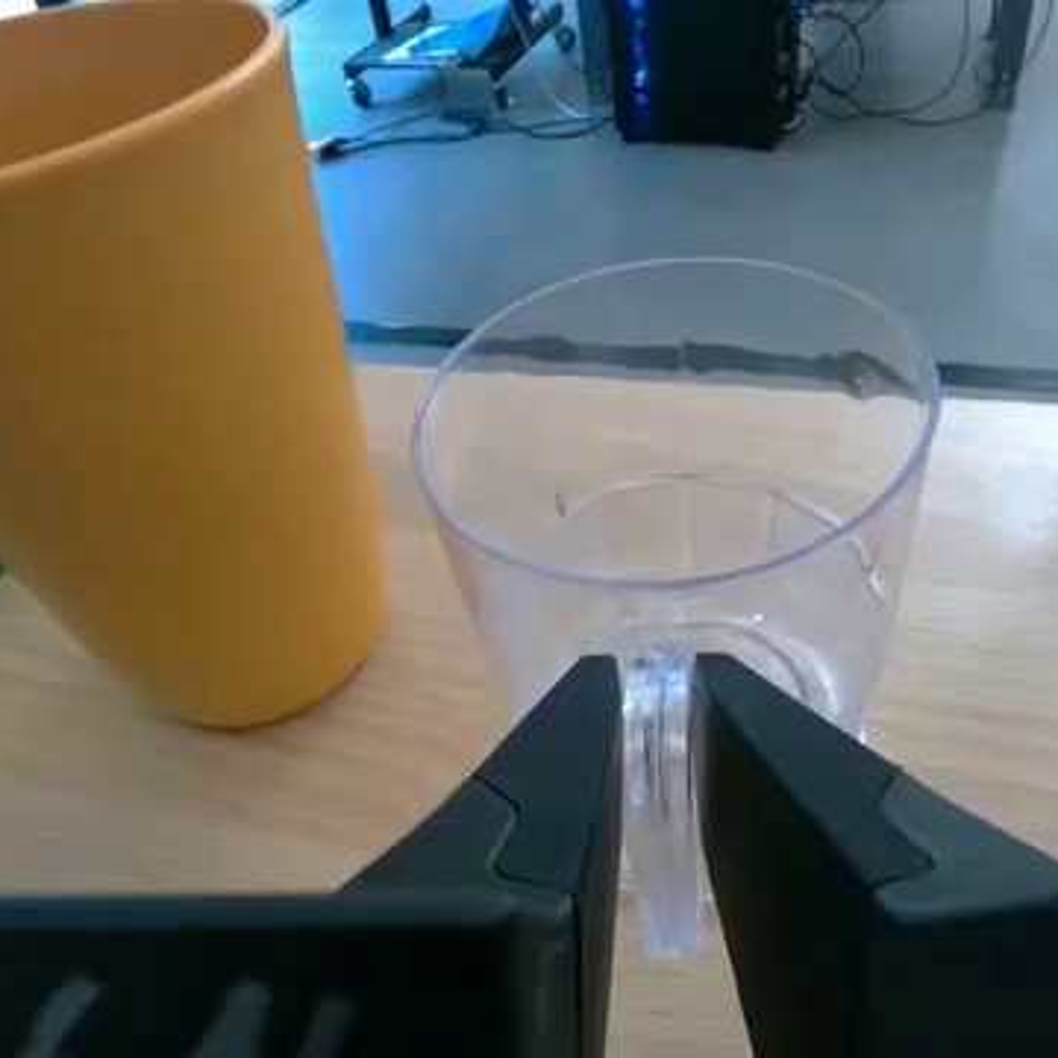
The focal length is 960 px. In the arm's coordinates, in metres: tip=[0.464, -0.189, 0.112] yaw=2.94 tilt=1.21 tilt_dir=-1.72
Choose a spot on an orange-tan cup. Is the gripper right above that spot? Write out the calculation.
Orange-tan cup: at (4, 210)
Where the gripper would land: (711, 974)
Offset right in the image ~ -0.072 m
Offset up in the image ~ 0.040 m
Image right, in the arm's axes = (cos(yaw), sin(yaw)) = (cos(2.94), sin(2.94)) = (-0.980, 0.200)
Image up, in the arm's axes = (-sin(yaw), cos(yaw)) = (-0.200, -0.980)
Move = offset right * image right + offset up * image up = -0.072 * (-0.980, 0.200) + 0.040 * (-0.200, -0.980) = (0.063, -0.054) m
Target = tip + move = (0.464, -0.189) + (0.063, -0.054) = (0.527, -0.243) m
Length of the move = sqrt(0.063**2 + (-0.054)**2) = 0.083 m
Lined up (within 0.02 m)? 0.083 >= 0.02, so no
